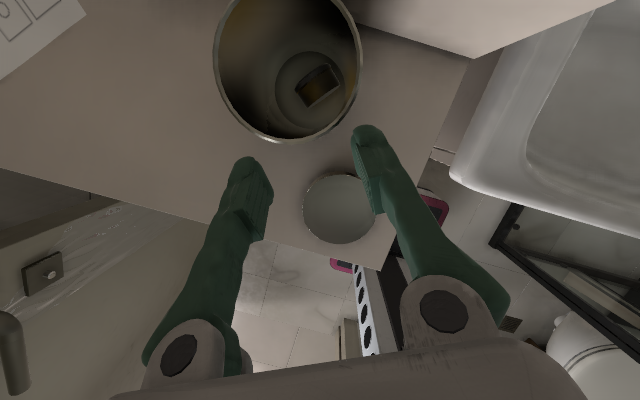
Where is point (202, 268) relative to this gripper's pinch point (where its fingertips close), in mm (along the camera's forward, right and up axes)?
(-50, -35, -42)

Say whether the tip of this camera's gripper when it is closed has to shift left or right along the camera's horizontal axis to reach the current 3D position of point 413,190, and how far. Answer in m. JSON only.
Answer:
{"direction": "right", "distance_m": 0.039}

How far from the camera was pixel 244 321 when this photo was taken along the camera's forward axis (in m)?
1.504

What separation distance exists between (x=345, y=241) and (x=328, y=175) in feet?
0.271

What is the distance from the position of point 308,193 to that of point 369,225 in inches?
3.15

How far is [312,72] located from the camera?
8.35 inches

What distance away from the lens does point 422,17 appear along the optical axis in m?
0.184

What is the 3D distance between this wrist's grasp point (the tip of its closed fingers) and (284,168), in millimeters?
156

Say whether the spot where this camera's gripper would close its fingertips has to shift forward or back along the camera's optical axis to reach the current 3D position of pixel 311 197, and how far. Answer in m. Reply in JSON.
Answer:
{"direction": "forward", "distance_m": 0.143}

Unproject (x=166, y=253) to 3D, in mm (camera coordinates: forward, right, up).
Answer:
(753, -471, -164)

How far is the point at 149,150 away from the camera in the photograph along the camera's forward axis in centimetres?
28.7

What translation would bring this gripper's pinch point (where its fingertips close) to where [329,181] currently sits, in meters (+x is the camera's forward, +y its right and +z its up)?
(0.136, 0.016, 0.002)

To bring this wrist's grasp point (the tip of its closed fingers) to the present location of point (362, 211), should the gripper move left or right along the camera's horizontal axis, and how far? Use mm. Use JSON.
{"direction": "right", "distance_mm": 54}

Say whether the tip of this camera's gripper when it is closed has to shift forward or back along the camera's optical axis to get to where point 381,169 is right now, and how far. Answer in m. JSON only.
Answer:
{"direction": "back", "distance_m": 0.036}

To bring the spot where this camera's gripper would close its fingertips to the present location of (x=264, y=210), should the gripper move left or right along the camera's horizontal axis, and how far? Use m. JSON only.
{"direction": "left", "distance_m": 0.023}

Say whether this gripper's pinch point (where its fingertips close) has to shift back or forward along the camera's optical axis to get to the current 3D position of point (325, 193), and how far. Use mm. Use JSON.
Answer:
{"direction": "forward", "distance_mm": 141}

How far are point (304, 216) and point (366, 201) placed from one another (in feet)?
0.240

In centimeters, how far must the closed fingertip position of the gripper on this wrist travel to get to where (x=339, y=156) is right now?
14.9

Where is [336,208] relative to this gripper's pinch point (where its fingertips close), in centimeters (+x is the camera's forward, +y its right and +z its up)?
(14.6, 2.5, -2.8)

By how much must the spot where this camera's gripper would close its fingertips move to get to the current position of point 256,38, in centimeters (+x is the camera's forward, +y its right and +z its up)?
(2.9, -3.7, 8.9)
